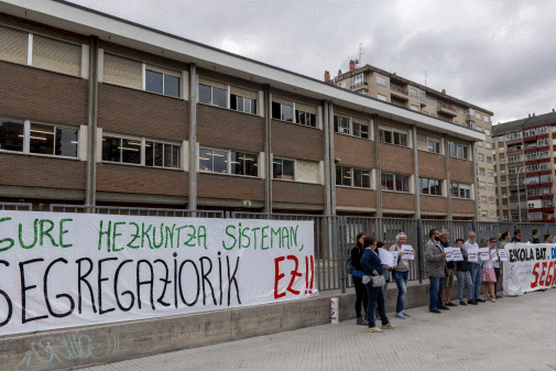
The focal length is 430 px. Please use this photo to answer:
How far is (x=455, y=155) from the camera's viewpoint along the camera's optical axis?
37.9 meters

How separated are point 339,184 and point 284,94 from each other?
270 inches

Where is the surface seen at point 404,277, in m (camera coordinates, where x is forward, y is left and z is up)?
(9.35, -2.80, -2.04)

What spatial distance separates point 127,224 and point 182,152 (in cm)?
1454

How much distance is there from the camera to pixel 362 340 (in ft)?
23.7

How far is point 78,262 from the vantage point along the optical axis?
6.19 meters

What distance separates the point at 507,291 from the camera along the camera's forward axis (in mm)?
12416

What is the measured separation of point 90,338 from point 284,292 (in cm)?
360

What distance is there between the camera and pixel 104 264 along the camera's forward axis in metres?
6.39

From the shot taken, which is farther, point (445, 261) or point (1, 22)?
point (1, 22)

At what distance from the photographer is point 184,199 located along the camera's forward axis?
20.7m

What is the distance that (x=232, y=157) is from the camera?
75.0 ft

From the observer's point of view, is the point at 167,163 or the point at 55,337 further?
the point at 167,163

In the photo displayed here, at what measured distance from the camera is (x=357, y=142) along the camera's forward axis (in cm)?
2958

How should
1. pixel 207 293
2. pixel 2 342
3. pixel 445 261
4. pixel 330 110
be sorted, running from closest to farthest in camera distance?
pixel 2 342, pixel 207 293, pixel 445 261, pixel 330 110

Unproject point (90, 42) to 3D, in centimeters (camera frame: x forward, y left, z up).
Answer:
(1887, 795, 609)

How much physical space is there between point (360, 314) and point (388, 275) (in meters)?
1.14

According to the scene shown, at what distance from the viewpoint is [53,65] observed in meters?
18.0

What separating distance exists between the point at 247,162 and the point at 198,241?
1631cm

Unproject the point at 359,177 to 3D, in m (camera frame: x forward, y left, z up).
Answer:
(29.61, -5.65, 0.53)

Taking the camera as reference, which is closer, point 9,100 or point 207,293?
point 207,293

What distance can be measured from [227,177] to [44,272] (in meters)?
16.4

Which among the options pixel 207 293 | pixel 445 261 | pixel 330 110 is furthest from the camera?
pixel 330 110
